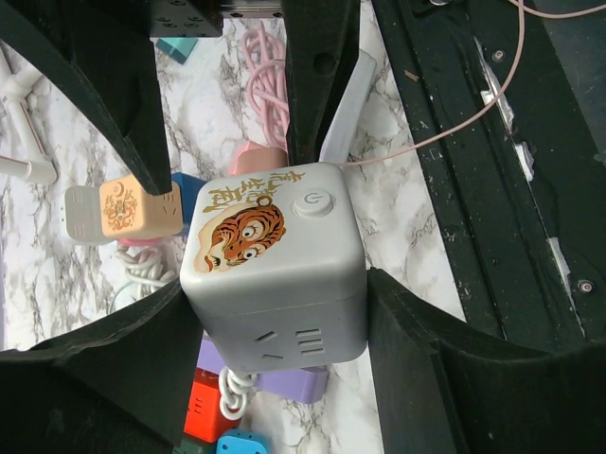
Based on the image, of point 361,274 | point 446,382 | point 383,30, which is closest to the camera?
point 446,382

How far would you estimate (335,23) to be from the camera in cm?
10.9

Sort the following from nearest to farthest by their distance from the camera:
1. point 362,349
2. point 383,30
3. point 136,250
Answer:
point 362,349
point 383,30
point 136,250

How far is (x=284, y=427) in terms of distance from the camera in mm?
421

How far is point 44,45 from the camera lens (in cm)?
12.3

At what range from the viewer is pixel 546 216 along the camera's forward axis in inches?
13.72

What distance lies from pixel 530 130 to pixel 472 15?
143 millimetres

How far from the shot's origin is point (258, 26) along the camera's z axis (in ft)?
1.613

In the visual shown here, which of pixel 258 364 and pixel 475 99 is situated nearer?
pixel 258 364

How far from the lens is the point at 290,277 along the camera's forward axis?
0.345ft

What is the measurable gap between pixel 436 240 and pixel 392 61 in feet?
0.695

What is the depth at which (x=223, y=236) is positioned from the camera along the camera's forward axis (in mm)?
116

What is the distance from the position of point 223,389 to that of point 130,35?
31.3 centimetres

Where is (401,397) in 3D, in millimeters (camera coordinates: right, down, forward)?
(25, 43, 95)

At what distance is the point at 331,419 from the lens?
402 millimetres

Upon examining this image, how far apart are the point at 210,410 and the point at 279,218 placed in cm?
34.5

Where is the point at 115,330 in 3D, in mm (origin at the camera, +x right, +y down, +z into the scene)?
(-44, 23, 84)

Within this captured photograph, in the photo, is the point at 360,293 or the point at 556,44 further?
the point at 556,44

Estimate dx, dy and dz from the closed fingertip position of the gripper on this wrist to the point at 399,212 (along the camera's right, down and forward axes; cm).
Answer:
(10.7, -3.9, 25.1)

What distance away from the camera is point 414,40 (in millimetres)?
418

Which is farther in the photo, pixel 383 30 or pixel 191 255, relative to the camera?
pixel 383 30

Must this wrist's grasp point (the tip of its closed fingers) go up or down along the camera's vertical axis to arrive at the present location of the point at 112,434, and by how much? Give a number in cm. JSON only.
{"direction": "down", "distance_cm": 2.2}

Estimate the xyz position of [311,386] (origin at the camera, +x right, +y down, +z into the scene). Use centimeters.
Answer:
(0.5, 15.4, 36.8)

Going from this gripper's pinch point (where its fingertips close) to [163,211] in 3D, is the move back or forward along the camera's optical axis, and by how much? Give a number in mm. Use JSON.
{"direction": "forward", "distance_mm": 220}

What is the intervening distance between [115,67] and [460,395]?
0.544 ft

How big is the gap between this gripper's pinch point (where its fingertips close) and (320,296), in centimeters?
4.1

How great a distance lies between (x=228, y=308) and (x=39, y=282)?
641 millimetres
